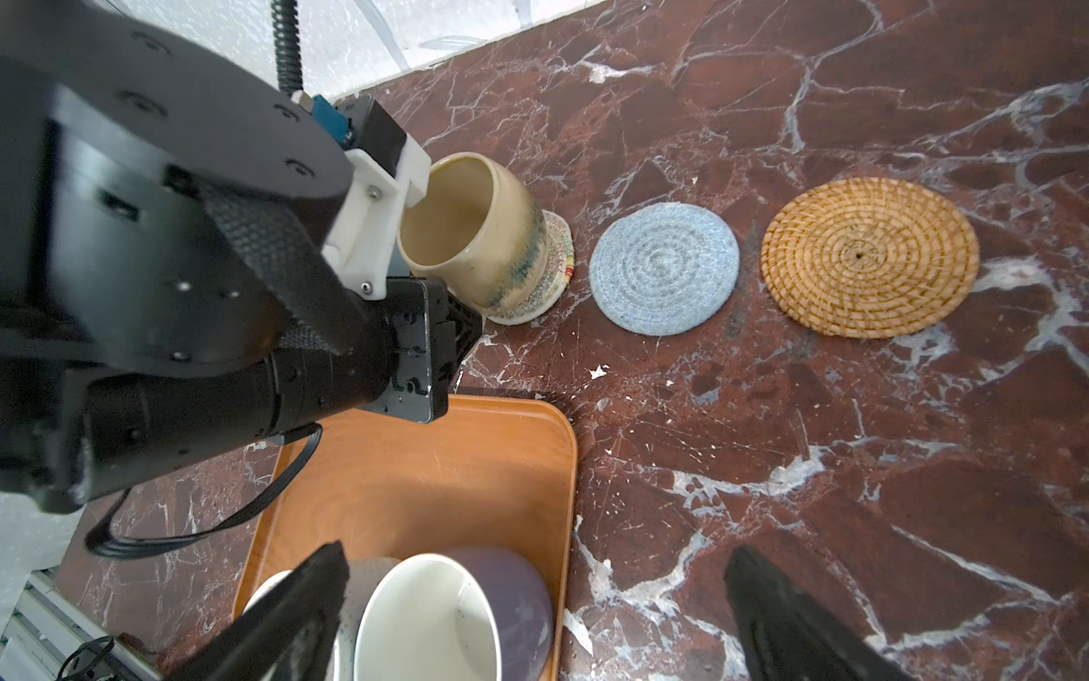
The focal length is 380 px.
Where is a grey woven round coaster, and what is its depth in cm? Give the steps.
Position in the image: (665, 270)
Edge pixels: (639, 210), (691, 328)
Size in the image = √((691 - 639)² + (328 - 210)²) = 129 px
Actual size ≈ 10.2 cm
Distance from the camera = focal length × actual size / size in the image = 380 × 10.2 / 129 = 30.0 cm
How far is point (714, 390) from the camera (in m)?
0.255
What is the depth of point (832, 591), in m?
0.201
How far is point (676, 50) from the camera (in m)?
0.359
